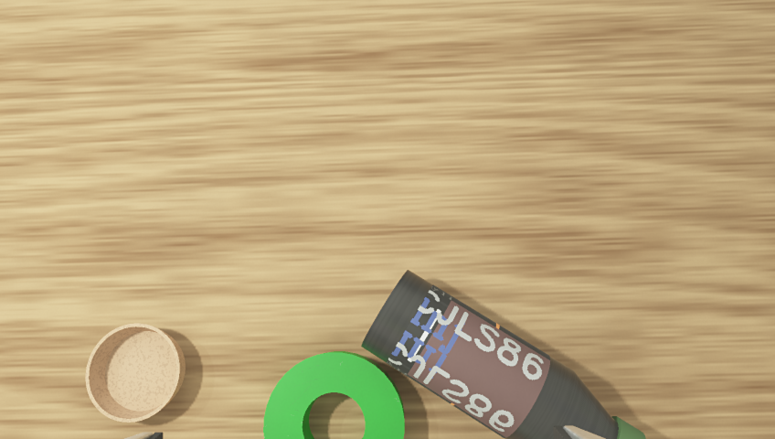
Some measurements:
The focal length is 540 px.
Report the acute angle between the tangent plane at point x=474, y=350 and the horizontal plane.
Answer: 12 deg.
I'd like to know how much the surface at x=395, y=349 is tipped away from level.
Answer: 40 deg.
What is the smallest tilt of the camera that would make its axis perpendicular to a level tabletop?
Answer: 12 deg.
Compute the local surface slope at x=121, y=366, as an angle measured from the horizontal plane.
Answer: 0 deg.
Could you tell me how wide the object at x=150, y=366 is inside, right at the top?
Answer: 1.8 inches.
